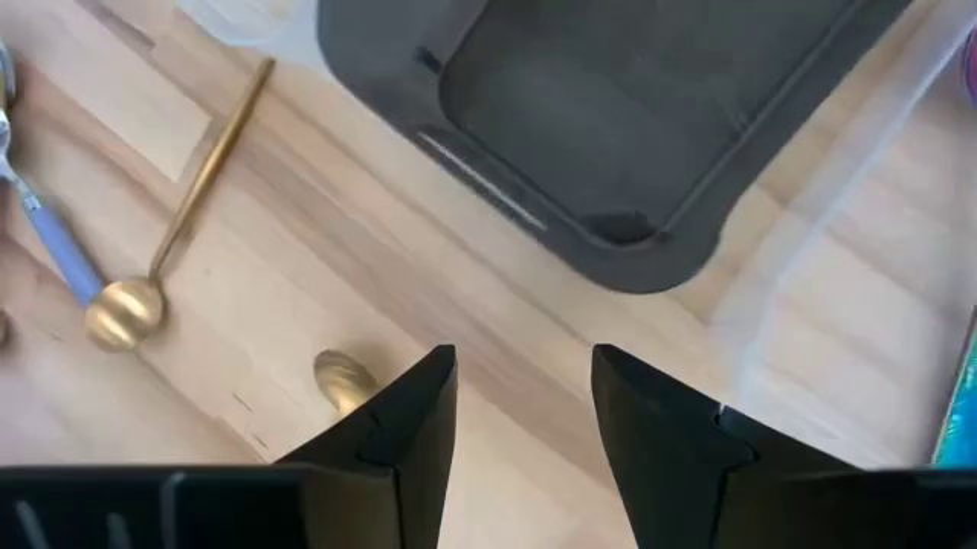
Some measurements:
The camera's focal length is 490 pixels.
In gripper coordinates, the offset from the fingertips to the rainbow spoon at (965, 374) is 18 cm right, 5 cm down and 7 cm forward.
